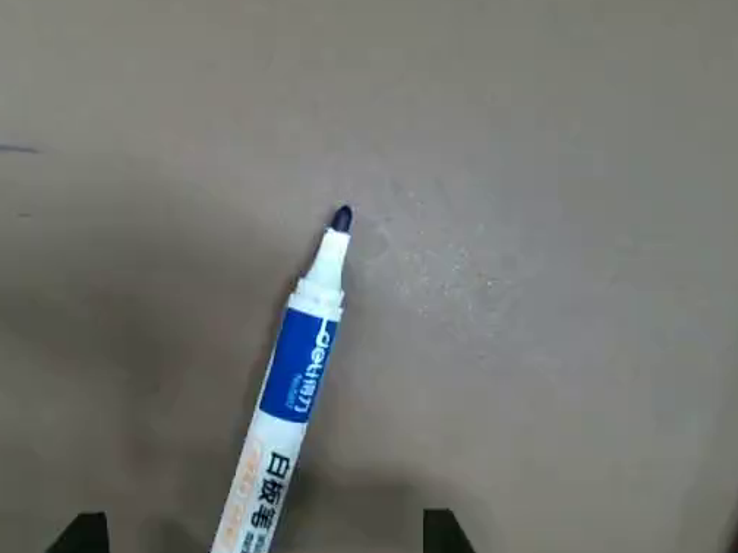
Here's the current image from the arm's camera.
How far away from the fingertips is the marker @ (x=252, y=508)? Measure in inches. It measures 0.3 inches.
